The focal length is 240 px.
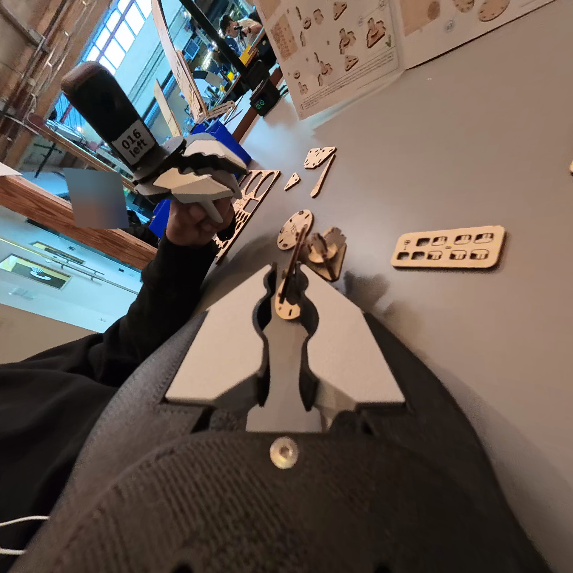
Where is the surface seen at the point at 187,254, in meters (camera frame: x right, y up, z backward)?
(-0.142, 0.046, -0.345)

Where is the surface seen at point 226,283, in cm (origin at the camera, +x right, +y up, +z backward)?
(-8.5, 0.4, -34.3)

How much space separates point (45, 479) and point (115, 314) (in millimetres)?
4660

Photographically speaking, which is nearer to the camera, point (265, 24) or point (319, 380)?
point (319, 380)

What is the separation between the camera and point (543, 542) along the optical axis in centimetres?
7.4

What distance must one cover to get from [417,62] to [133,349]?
1.717 ft

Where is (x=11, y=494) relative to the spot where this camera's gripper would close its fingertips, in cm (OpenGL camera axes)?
(-23.7, -19.4, -5.5)

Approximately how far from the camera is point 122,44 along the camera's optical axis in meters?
4.75

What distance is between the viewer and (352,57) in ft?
0.93

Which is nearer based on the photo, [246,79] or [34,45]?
[246,79]

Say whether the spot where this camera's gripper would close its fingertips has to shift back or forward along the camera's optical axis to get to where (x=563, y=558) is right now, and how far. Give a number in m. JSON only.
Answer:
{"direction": "back", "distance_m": 0.082}

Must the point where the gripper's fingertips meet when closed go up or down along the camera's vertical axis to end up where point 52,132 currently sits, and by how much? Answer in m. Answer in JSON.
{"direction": "up", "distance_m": 2.863}

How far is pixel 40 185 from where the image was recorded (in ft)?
15.35

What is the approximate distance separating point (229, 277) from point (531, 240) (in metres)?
0.31

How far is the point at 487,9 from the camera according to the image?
7.33 inches

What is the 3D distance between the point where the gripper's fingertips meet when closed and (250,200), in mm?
321

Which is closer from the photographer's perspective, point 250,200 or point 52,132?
point 250,200

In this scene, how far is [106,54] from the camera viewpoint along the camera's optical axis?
4.69 metres

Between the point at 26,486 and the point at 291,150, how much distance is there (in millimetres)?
508

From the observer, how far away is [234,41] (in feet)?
11.52

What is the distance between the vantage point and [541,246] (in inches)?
4.24

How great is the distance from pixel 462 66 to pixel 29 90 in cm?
668.0

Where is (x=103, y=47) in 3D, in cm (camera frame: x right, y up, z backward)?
(-351.9, 459.6, -461.3)

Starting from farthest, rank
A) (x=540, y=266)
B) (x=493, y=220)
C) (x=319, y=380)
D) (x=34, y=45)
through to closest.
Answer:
(x=34, y=45) → (x=493, y=220) → (x=540, y=266) → (x=319, y=380)

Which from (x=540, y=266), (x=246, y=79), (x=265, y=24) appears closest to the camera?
(x=540, y=266)

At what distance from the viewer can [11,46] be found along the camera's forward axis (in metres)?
3.66

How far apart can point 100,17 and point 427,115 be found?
22.819 ft
